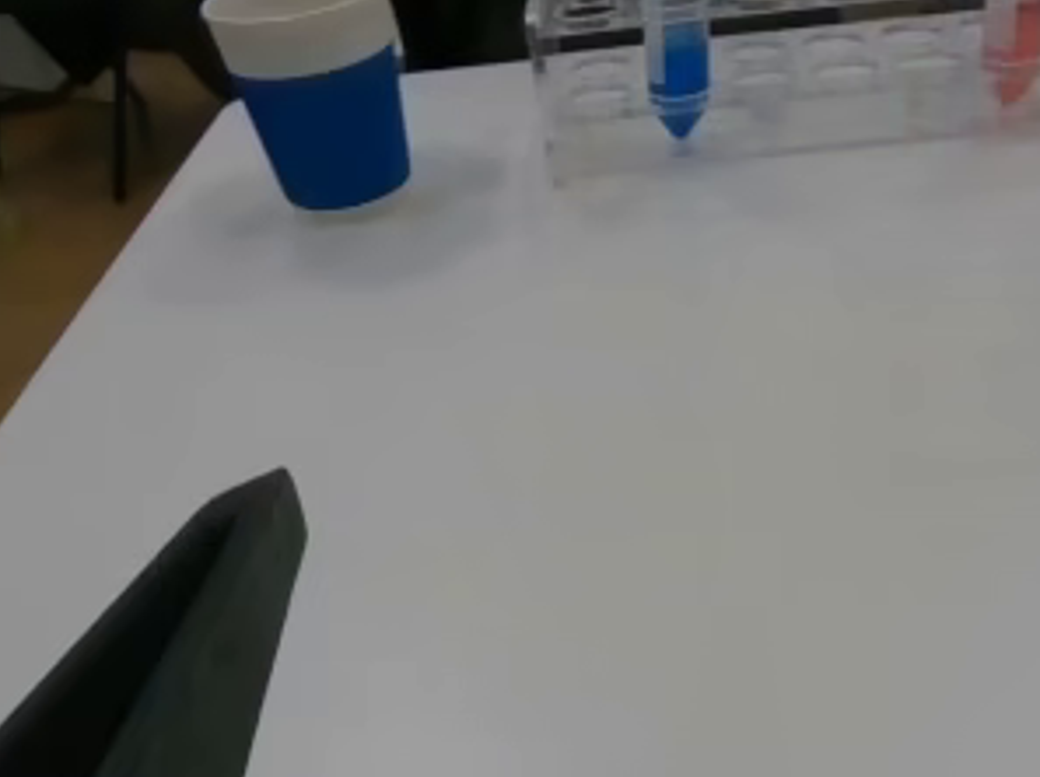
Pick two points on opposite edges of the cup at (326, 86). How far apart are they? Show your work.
Actual span ≈ 6.3 cm
Edges: (244, 101), (396, 75)
Apparent span = sqrt((396 - 244)^2 + (101 - 75)^2) = 154 px
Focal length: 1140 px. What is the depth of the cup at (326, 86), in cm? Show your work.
Distance = focal length * actual span / apparent span = 1140 * 6.3 / 154 = 46.6 cm
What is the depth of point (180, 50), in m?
2.33
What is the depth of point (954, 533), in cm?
32.4
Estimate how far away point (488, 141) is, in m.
0.55
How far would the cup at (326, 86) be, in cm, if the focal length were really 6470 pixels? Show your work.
Distance = focal length * actual span / apparent span = 6470 * 6.3 / 154 = 264.7 cm
